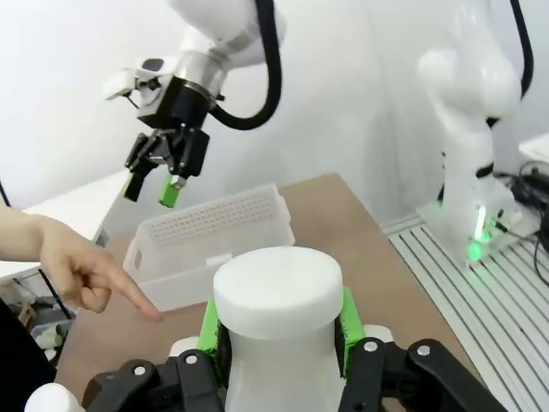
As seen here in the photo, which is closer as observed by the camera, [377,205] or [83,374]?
[83,374]

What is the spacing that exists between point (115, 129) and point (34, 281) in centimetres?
102.1

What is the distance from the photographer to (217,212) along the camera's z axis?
0.688 m

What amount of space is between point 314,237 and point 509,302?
1.334ft

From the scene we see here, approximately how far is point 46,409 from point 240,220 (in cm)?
53.0

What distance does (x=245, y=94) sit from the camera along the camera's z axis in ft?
4.258

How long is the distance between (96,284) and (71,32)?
3.757 ft

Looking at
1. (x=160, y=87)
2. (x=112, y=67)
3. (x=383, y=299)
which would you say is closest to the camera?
(x=160, y=87)

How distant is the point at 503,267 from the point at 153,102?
0.721 meters

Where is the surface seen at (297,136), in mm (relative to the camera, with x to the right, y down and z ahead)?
(95, -286, 1413)

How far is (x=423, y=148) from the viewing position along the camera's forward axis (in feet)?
4.991

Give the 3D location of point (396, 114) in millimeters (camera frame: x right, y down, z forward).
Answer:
(535, -403, 1433)

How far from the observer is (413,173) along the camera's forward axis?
5.165ft

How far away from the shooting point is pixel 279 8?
117.5cm

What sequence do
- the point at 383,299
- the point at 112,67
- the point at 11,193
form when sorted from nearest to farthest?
the point at 383,299, the point at 112,67, the point at 11,193

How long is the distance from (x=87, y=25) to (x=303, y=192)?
1.022m

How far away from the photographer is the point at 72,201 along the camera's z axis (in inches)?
43.13

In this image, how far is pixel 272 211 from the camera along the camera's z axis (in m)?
0.691

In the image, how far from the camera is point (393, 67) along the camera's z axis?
134.0 centimetres

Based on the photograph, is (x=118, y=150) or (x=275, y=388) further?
(x=118, y=150)

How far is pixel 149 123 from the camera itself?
17.62 inches

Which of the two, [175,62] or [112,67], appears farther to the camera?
[112,67]

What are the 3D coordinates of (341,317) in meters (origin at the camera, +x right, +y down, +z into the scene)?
(0.027, 0.043, 0.131)
